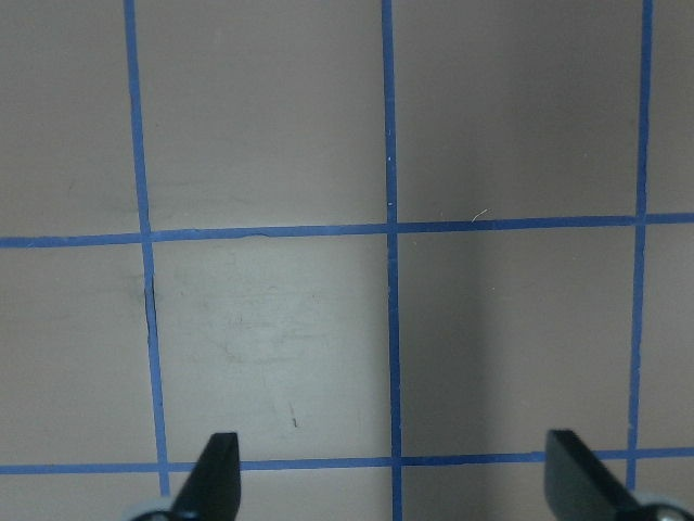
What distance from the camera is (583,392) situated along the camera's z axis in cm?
50.4

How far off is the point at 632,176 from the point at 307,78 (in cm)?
32.4

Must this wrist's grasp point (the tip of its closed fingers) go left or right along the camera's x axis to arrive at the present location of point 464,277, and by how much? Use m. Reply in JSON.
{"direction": "right", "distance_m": 0.099}

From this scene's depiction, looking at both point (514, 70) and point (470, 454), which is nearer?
point (514, 70)

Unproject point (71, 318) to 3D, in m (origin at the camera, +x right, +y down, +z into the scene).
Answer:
(-0.280, 0.059, 0.500)

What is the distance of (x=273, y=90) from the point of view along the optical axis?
0.475 meters

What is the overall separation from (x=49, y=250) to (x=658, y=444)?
2.107ft

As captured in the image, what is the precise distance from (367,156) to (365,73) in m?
0.077

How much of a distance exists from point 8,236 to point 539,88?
1.751 feet

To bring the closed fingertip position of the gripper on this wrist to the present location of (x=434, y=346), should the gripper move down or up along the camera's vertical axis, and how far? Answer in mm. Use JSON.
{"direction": "down", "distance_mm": 29}

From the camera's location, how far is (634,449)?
510 millimetres

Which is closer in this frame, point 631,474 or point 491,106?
point 491,106

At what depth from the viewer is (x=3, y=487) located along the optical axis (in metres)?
0.520

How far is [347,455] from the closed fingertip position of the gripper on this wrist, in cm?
38.1

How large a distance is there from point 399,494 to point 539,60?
0.450 metres

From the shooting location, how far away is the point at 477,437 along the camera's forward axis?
1.675ft

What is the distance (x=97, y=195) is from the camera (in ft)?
1.597

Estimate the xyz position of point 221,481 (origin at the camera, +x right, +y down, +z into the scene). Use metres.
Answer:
(-0.033, 0.056, 0.127)

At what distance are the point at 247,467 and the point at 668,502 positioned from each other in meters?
0.437

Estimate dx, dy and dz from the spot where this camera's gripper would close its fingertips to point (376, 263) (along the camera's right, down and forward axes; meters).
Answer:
(0.013, -0.055, 0.332)

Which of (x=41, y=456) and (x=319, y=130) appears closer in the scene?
(x=319, y=130)

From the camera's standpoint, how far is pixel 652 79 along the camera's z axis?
1.544 ft

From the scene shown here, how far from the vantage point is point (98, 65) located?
0.473m

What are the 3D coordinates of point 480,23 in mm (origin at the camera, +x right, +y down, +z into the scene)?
(120, -220, 467)

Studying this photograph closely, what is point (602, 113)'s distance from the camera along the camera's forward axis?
475 millimetres
